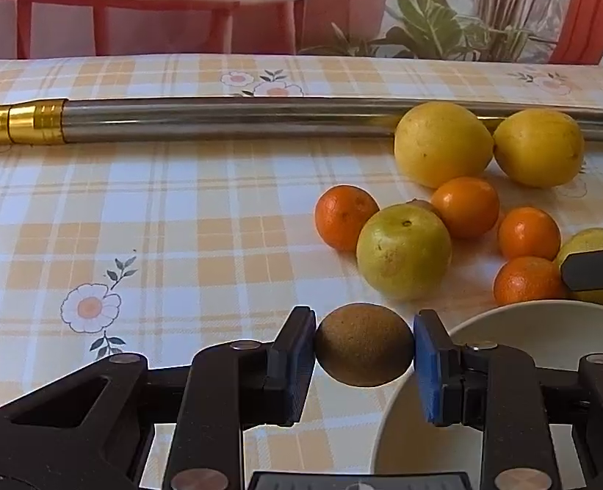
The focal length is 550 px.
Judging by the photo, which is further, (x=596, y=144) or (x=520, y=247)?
(x=596, y=144)

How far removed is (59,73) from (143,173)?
0.171 metres

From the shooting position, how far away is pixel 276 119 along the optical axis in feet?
1.154

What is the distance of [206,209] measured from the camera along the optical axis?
1.024 feet

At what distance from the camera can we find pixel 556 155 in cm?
31.7

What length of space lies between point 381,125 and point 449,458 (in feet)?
0.748

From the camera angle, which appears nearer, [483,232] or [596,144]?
[483,232]

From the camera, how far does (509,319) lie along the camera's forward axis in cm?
23.8

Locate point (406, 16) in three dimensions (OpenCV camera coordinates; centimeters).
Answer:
(14.8, -32.8, 73.5)

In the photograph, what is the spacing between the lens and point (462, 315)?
272 millimetres

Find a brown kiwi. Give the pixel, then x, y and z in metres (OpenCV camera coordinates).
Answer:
[364, 344], at (0.016, 0.025, 0.138)

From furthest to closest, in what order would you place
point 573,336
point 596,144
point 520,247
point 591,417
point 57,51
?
point 57,51, point 596,144, point 520,247, point 573,336, point 591,417

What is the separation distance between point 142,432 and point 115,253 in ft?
0.682

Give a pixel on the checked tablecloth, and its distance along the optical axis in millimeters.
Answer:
[4,223], 289 millimeters

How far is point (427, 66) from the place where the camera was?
1.572ft

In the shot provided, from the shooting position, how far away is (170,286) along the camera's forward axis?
0.272 metres

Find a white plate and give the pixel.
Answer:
[555,341]

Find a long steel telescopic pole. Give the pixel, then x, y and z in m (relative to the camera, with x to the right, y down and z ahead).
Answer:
(225, 120), at (-0.050, -0.079, 0.348)

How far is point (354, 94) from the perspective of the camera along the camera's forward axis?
1.383ft

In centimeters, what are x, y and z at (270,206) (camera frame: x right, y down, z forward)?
(-1.8, -2.2, 31.9)

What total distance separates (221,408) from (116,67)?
41.3cm
